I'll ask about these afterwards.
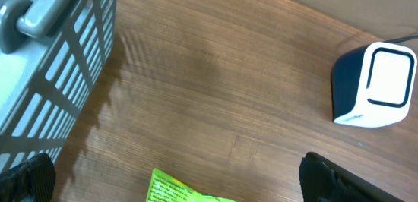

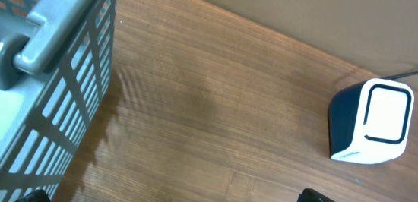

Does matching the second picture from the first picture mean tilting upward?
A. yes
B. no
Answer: A
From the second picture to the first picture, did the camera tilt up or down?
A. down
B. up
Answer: A
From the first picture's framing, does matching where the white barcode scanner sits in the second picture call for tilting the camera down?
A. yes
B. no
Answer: B
